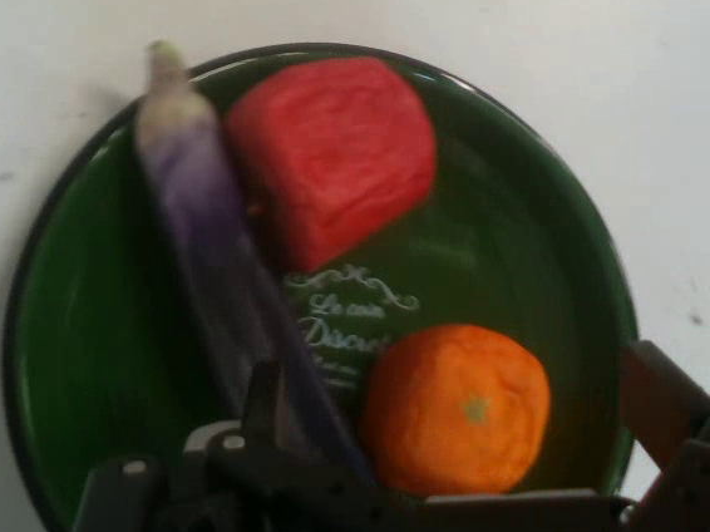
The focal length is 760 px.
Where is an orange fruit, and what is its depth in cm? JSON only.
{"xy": [457, 410], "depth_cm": 24.4}
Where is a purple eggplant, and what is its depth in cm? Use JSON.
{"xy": [202, 213], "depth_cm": 25.2}
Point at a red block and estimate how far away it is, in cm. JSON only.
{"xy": [335, 152], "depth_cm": 24.5}
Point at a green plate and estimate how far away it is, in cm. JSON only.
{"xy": [560, 259], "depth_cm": 29.9}
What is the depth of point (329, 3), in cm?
32.8
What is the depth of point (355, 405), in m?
0.285
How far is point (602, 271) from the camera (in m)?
0.290
